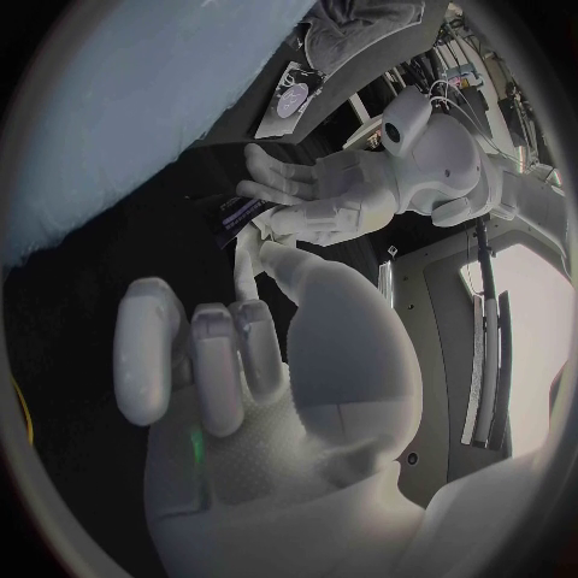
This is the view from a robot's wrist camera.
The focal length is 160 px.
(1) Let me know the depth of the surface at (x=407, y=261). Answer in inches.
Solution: 87
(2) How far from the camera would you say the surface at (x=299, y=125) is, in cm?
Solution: 43
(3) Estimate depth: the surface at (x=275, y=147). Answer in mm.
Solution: 1009
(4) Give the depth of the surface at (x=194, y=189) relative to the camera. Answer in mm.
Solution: 546
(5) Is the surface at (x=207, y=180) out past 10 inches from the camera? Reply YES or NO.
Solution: YES
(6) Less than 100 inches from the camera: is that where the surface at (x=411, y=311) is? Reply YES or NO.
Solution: YES
